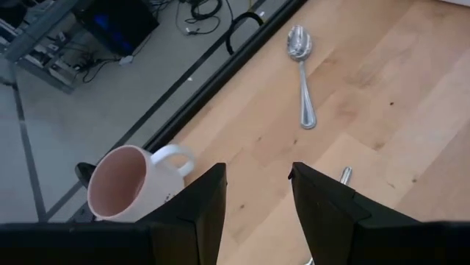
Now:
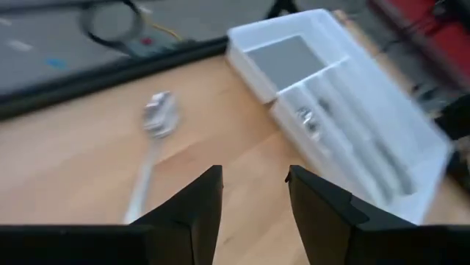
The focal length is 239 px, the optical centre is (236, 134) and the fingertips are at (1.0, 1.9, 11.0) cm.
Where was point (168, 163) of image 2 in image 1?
[317, 72]
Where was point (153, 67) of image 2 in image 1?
[277, 21]
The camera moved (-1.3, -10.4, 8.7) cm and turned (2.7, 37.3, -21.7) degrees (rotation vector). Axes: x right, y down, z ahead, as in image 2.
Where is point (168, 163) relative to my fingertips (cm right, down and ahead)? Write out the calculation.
Match in image 1: (317, 72)
Lens distortion: small
With the camera's turn undone = (317, 72) rotated by (-2.7, -37.3, 21.7) degrees = (174, 89)
Disparity in y = 89 − 163 = -74 px
Pixels from centre = 89 − 134 = -45 px
Depth = (focal length × move down − pixels from centre × move ahead) ÷ disparity = (239 × (-10.4) − (-45) × 8.7) ÷ (-74) = (-2485.6 − (-391.5)) ÷ (-74) = -2094.1 ÷ (-74) = 28.3 cm
Right of the camera = (x − centre x) × depth ÷ focal length = (168 − 236) × 28.3 ÷ 239 = -8.1 cm
Down from the camera = (y − centre y) × depth ÷ focal length = (163 − 134) × 28.3 ÷ 239 = 3.4 cm
Offset = (right, down, depth) − fingertips = (-8.1, 3.4, 28.3) − (1.0, 1.9, 11.0) = (-9.1, 1.5, 17.3) cm
Between the fingers? no
